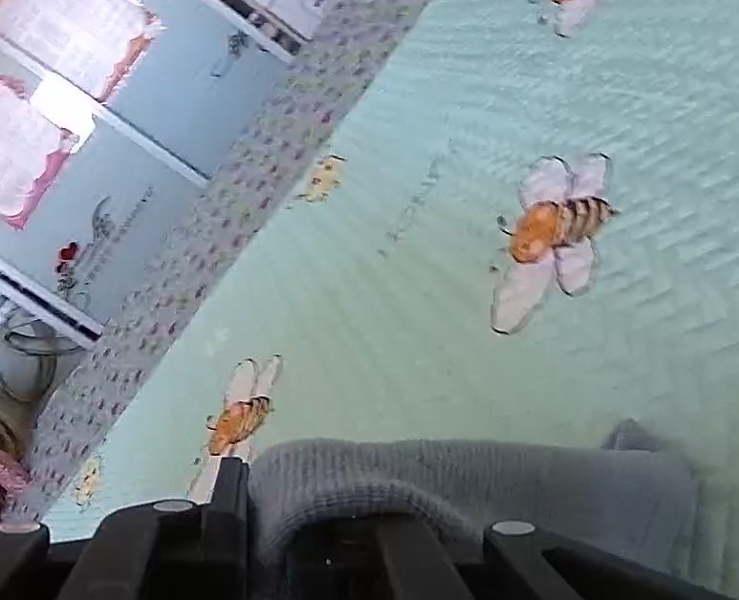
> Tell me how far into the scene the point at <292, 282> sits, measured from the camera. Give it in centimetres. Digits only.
77.1
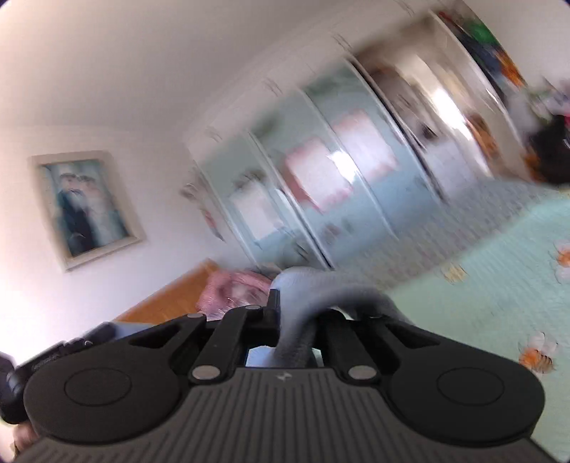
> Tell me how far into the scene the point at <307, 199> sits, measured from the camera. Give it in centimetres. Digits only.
254.1
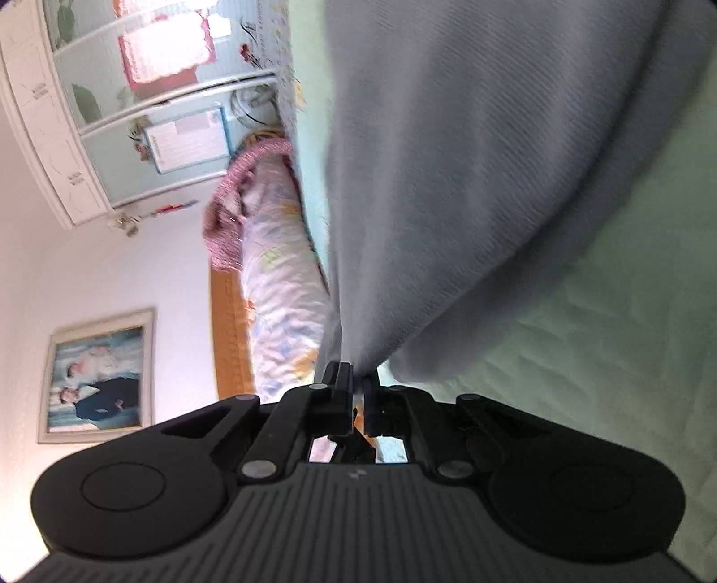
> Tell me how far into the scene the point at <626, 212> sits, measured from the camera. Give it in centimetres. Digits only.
6.8
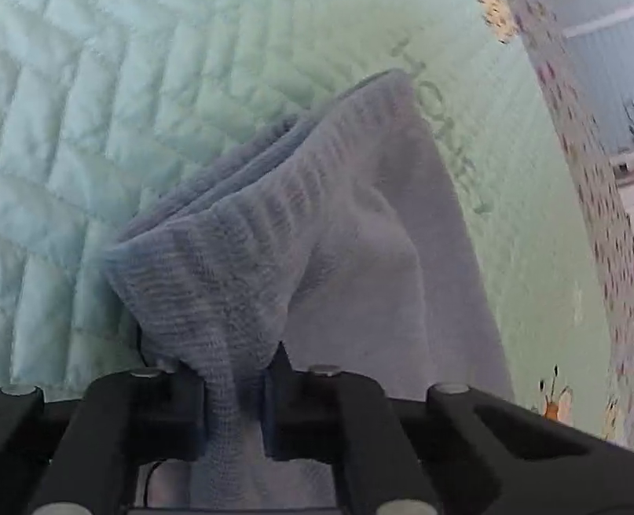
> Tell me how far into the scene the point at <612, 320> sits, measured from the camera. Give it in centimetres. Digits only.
89.9
